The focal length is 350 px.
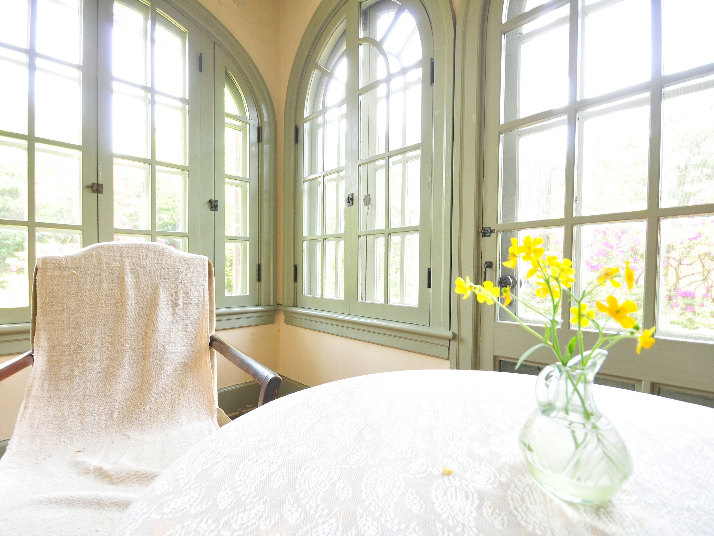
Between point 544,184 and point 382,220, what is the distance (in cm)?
77

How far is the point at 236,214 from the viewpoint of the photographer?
228 cm

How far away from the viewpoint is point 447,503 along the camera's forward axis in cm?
41

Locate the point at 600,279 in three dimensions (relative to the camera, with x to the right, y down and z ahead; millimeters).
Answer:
(316, 15, 450)

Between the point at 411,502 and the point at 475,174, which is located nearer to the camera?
the point at 411,502

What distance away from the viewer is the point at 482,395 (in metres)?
0.75

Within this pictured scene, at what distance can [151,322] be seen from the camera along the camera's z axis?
3.90 ft

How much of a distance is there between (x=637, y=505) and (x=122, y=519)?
58 cm

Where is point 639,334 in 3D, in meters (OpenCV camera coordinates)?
(0.31, 0.07, 0.38)

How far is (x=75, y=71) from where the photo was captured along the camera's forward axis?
5.57ft

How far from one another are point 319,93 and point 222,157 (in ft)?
2.48

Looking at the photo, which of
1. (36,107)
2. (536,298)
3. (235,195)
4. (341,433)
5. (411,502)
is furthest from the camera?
(235,195)

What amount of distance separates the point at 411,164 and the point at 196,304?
118cm

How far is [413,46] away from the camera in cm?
172

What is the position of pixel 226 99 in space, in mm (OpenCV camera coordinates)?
(-848, -1090, 2231)

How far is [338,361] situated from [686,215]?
1637mm

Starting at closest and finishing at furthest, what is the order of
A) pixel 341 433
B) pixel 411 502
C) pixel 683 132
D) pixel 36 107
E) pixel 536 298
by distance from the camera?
pixel 411 502
pixel 341 433
pixel 683 132
pixel 536 298
pixel 36 107

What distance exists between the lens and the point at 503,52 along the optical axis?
1.41 metres

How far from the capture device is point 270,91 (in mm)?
2386

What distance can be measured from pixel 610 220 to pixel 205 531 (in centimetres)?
135

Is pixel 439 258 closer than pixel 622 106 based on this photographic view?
No

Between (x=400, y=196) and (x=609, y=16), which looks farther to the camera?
(x=400, y=196)

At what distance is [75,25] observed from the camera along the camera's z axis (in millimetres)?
1713
